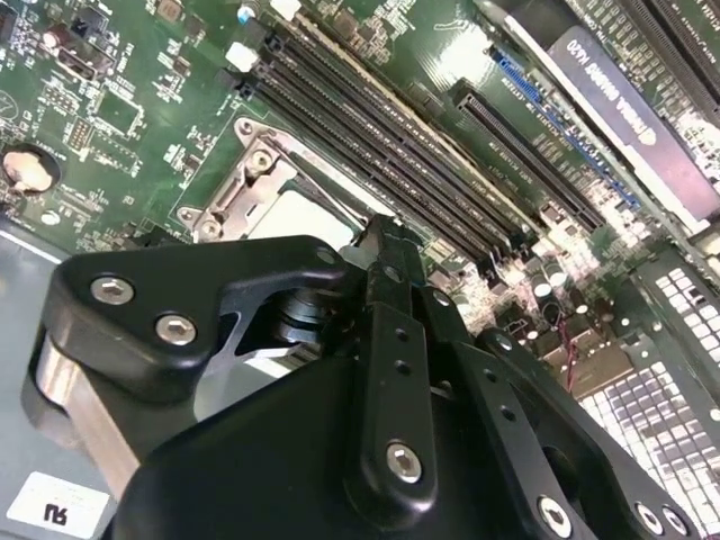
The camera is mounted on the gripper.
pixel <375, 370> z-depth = 3.1 in
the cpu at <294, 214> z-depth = 8.0 in
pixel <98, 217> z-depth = 8.6 in
